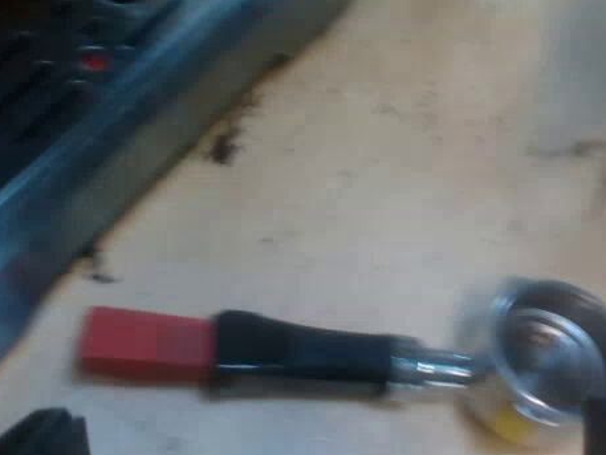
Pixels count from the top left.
Determine the distance from pixel (x=401, y=133) to the metal holder @ (x=550, y=361). Answer in a sentence.
=> As the crow flies, pixel (x=401, y=133) to the metal holder @ (x=550, y=361) is 136 mm.
Does the gap between the lens and the metal holder @ (x=550, y=361) exceed 600 mm?
=> No.
How far off is pixel (x=401, y=133) from whoever took this picture? Answer in a sentence.
=> The estimated depth of pixel (x=401, y=133) from the camera is 393 mm.
Pixel (x=163, y=226) and pixel (x=263, y=57): distance? Answer in a sentence.
=> Pixel (x=263, y=57) lies at a distance from pixel (x=163, y=226) of about 89 mm.
Report the point-to-point distance between pixel (x=49, y=426) and pixel (x=142, y=407). Answer in a sentence.
=> In the real scene, pixel (x=49, y=426) and pixel (x=142, y=407) are separated by 207 mm, point to point.
Depth check: which is nearer the camera, pixel (x=142, y=407) or pixel (x=49, y=426)? Answer in a sentence.
=> Comparing pixel (x=142, y=407) and pixel (x=49, y=426), the smaller distance from the camera belongs to pixel (x=49, y=426).
